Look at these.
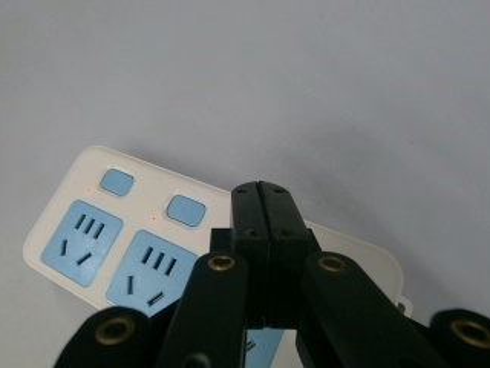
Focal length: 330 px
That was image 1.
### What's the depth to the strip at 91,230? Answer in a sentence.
From the viewpoint of this photo, the strip at 91,230 is 15.6 centimeters away.

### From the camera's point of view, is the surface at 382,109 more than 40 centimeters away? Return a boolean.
False

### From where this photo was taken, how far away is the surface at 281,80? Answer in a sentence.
The camera's distance to the surface at 281,80 comes out to 20.5 centimeters.

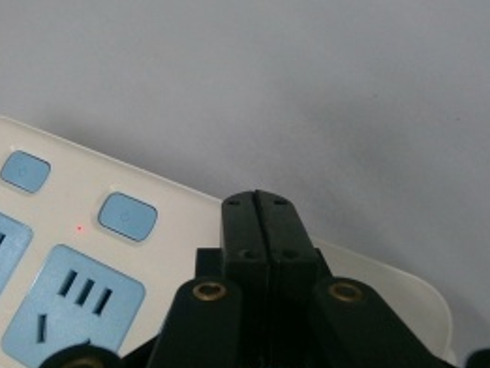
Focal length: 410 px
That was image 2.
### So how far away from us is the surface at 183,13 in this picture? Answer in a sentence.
In this image, the depth of the surface at 183,13 is roughly 18.4 centimeters.

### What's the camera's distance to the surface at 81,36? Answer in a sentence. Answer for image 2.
The surface at 81,36 lies at roughly 18.8 centimeters from the camera.

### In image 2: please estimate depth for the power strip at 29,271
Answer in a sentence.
Along the camera's viewing axis, the power strip at 29,271 is 11.8 centimeters out.

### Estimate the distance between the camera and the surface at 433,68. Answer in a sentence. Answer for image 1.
The camera's distance to the surface at 433,68 comes out to 18.6 centimeters.

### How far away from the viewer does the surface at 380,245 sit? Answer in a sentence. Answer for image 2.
Measured from the camera, the surface at 380,245 is 13.8 centimeters away.

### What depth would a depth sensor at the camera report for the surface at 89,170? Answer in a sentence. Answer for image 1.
The camera is separated from the surface at 89,170 by 17.1 centimeters.

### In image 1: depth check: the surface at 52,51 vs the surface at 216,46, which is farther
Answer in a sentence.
Between the surface at 52,51 and the surface at 216,46, the object deeper in the scene is the surface at 52,51.

